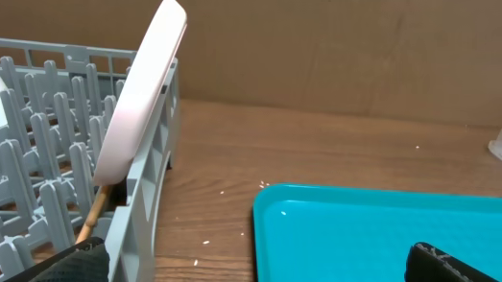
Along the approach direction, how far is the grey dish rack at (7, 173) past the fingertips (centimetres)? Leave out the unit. 15.6
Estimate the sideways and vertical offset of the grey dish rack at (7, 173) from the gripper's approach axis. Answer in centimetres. left 21.6 and down 6.7
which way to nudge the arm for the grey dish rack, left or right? left
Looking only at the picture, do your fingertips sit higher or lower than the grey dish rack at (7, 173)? lower
